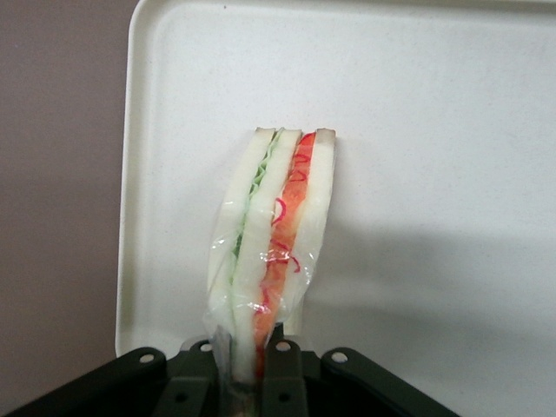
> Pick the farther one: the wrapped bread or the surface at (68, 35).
surface at (68, 35)
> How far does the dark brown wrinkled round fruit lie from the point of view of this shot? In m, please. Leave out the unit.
not in frame
